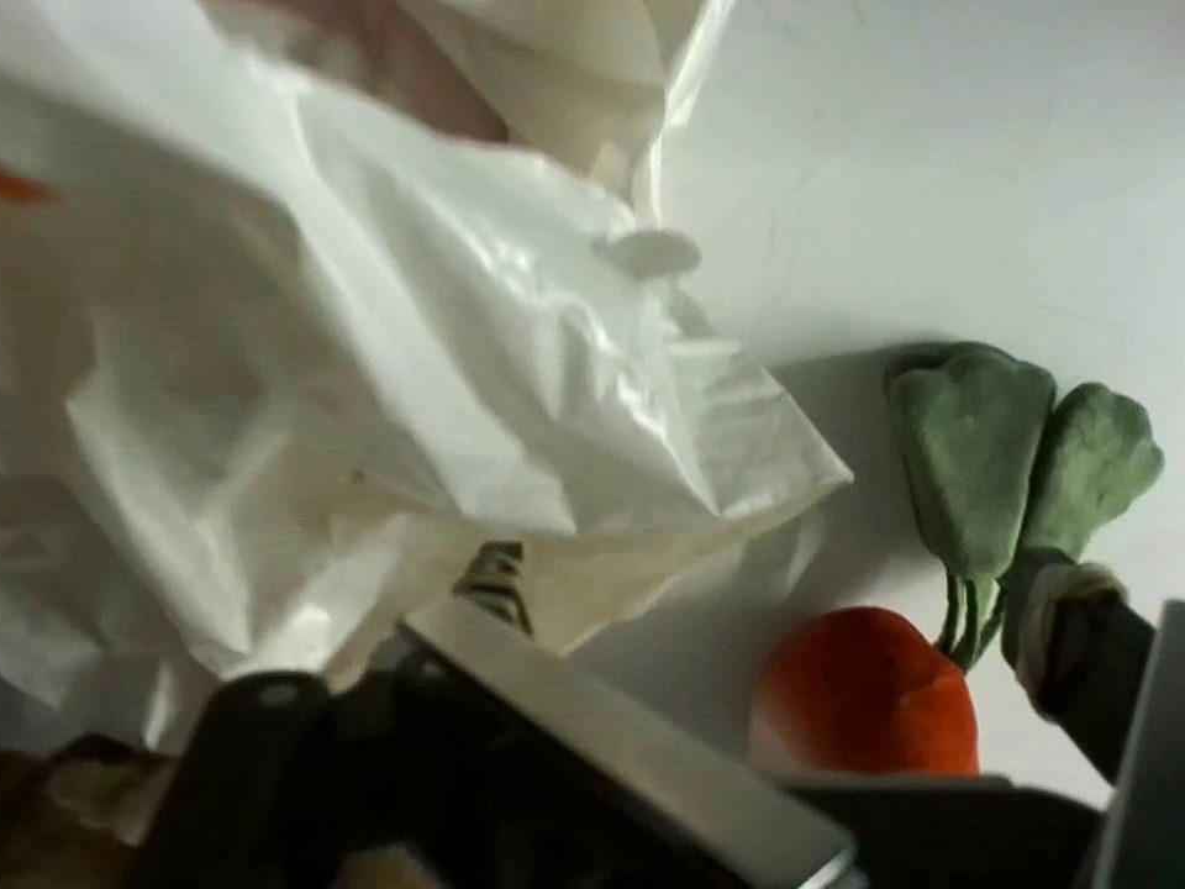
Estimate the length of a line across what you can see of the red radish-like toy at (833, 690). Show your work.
Physical size ≈ 7.0 cm
Endpoints: (757, 690), (968, 690)
Size in pixels = 968 - 757 = 211 px
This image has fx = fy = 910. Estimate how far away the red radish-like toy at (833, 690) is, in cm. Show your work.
Distance = focal length · physical size / size in pixels = 910 · 7.0 / 211 = 30.2 cm
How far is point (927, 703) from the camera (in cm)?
28.5
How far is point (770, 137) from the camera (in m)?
0.309
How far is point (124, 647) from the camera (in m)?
0.286
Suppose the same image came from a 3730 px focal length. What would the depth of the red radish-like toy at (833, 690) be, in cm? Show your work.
Distance = focal length · physical size / size in pixels = 3730 · 7.0 / 211 = 123.7 cm
